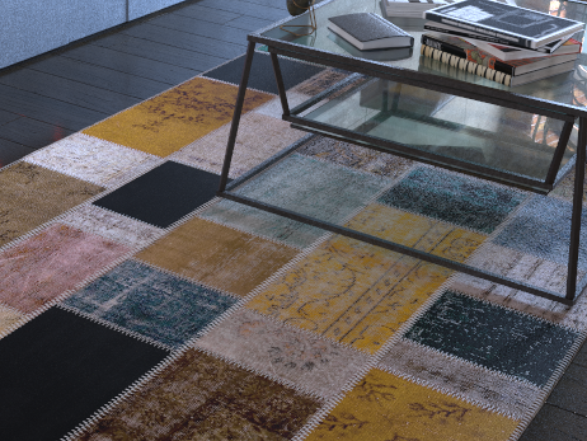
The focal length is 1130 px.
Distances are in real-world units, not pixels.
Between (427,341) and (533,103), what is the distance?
0.50m

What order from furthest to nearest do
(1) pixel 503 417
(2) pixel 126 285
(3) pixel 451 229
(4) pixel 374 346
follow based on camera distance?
(3) pixel 451 229, (2) pixel 126 285, (4) pixel 374 346, (1) pixel 503 417

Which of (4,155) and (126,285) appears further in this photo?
(4,155)

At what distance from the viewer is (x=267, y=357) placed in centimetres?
205

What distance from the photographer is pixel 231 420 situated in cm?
188

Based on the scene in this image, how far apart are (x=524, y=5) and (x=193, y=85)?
1.01m

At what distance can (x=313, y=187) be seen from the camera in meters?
2.71

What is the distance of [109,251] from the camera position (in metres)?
2.37

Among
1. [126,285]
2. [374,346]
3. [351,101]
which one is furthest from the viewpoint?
[351,101]

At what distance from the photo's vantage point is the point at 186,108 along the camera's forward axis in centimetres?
313

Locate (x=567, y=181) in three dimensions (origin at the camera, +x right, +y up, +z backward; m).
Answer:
(0.68, 0.10, -2.83)

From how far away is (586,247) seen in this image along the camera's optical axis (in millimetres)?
2515

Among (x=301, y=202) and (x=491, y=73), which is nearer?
(x=491, y=73)

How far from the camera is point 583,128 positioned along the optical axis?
2150mm

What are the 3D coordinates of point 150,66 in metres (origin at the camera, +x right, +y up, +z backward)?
(-0.44, 0.48, -3.46)

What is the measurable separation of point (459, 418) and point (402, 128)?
2.77 ft

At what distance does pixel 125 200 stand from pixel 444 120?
0.77 m

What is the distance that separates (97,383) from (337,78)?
1.70m

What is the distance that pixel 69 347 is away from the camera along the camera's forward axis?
80.5 inches

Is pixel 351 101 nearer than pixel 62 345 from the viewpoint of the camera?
No

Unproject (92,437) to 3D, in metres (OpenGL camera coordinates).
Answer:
(-0.32, -0.35, -1.82)

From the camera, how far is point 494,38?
89.0 inches

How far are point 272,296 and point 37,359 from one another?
1.60 ft
